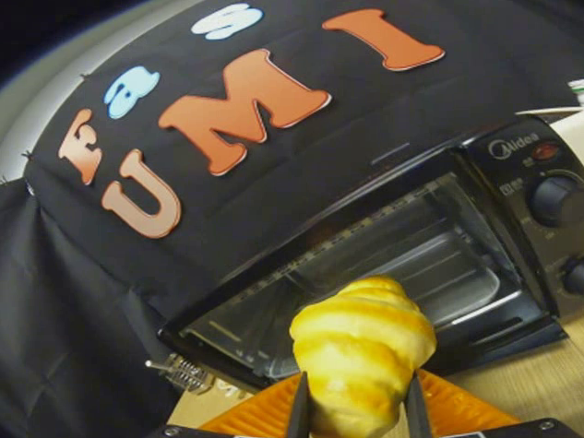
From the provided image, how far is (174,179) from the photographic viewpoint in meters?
0.828

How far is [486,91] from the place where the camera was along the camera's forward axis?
0.552 meters

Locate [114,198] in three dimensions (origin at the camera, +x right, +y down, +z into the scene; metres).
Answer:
(-0.612, -0.108, 0.907)

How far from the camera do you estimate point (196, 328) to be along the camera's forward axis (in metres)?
0.282

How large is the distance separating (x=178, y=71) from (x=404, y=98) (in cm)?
61.3

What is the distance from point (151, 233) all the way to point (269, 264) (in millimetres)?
833

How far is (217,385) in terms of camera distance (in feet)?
1.693

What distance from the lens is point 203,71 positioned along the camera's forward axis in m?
0.704

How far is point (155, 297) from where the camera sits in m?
1.022

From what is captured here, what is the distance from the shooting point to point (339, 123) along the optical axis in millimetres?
677

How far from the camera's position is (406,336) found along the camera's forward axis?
12.4cm

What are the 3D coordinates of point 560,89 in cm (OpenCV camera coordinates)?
(63.3, -44.3, 47.4)

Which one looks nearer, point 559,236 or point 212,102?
point 559,236

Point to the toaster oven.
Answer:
(406, 249)

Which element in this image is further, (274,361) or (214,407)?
(214,407)

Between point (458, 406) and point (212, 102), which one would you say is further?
point (212, 102)

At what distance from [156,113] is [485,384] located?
3.191ft

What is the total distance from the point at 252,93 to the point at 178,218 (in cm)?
45.1
